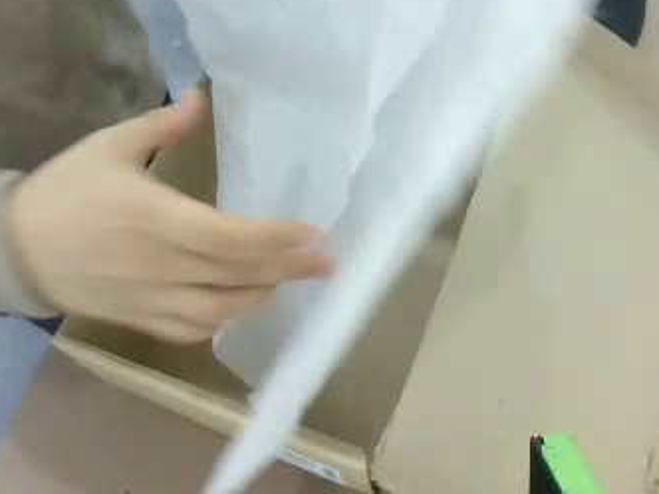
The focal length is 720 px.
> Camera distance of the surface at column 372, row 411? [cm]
49.7
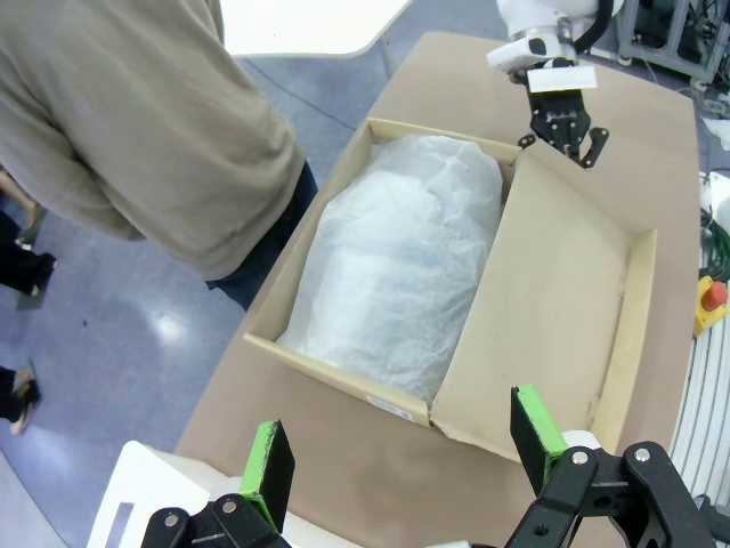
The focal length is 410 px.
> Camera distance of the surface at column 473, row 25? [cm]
205.9
